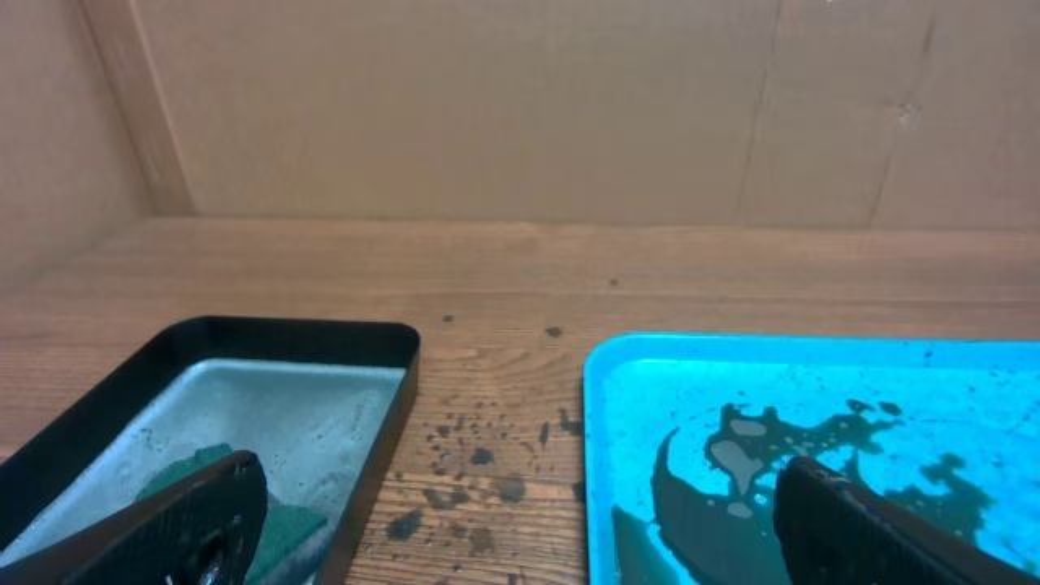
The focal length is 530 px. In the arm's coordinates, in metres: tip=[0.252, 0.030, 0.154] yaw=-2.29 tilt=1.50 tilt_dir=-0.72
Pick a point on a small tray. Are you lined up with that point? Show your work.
Small tray: pixel (912, 413)
Going straight down, the gripper lands: below the picture
Gap right in the picture ≈ 0.245 m
Gap up in the picture ≈ 0.182 m
Picture right, in the arm's axes = (cos(yaw), sin(yaw)) = (cos(-2.29), sin(-2.29)) = (-0.659, -0.752)
Picture up, in the arm's axes = (-sin(yaw), cos(yaw)) = (0.752, -0.659)
Move = gap right * picture right + gap up * picture up = 0.245 * (-0.659, -0.752) + 0.182 * (0.752, -0.659) = (-0.025, -0.304) m
New position = tip + move = (0.252, 0.030) + (-0.025, -0.304) = (0.227, -0.274) m
Distance to move = sqrt((-0.025)^2 + (-0.304)^2) = 0.305 m
Lined up (within 0.02 m)? 0.305 >= 0.02, so no
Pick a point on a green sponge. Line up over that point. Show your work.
Green sponge: pixel (294, 522)
Going straight down, the gripper lands: below the picture
Gap right in the picture ≈ -0.105 m
Gap up in the picture ≈ 0.089 m
Picture right, in the arm's axes = (cos(yaw), sin(yaw)) = (cos(-2.29), sin(-2.29)) = (-0.659, -0.752)
Picture up, in the arm's axes = (-sin(yaw), cos(yaw)) = (0.752, -0.659)
Move = gap right * picture right + gap up * picture up = -0.105 * (-0.659, -0.752) + 0.089 * (0.752, -0.659) = (0.136, 0.020) m
New position = tip + move = (0.252, 0.030) + (0.136, 0.020) = (0.388, 0.050) m
Distance to move = sqrt(0.136^2 + 0.020^2) = 0.137 m
Already lined up (within 0.02 m)? 0.137 >= 0.02, so no
